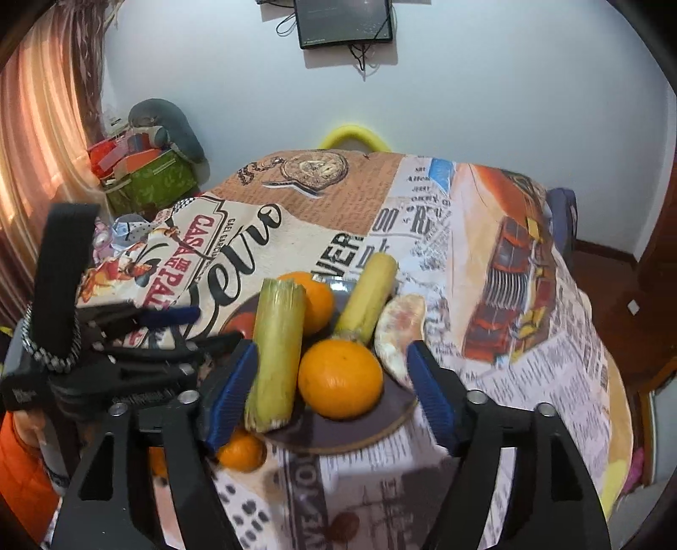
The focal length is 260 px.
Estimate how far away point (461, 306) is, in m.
0.258
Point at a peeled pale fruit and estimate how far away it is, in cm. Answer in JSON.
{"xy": [397, 330], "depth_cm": 22.6}
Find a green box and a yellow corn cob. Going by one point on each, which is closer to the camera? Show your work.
Green box: pixel (148, 181), depth ~ 108.2 cm
Yellow corn cob: pixel (368, 293), depth ~ 24.3 cm
Depths: 24.3 < 108.2
Closer: yellow corn cob
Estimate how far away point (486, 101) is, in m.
0.795
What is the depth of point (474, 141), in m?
0.946
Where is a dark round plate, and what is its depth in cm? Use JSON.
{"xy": [381, 427], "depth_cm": 16.6}
